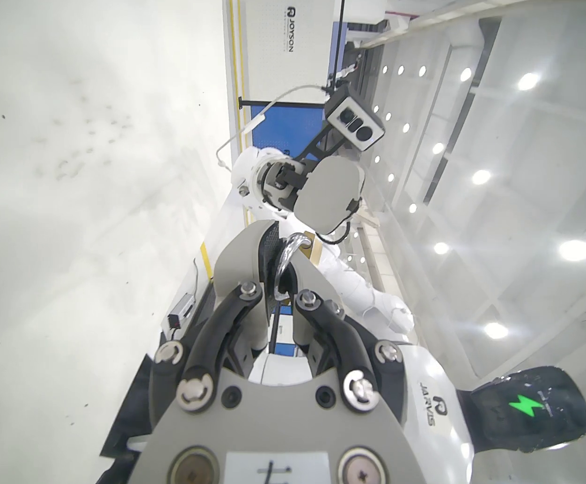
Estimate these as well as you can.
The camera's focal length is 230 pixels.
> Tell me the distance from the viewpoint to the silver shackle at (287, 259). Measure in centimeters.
Around 11.0 cm.
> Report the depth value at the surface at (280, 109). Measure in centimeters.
About 252.1 cm.
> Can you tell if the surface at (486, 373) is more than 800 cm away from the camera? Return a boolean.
False
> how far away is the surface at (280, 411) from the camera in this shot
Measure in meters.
Approximately 0.056 m.
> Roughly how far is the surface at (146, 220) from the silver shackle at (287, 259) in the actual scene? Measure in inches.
I'd say 10.1 in.
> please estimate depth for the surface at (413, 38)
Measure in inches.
The camera is 201.7 in from the surface at (413, 38).
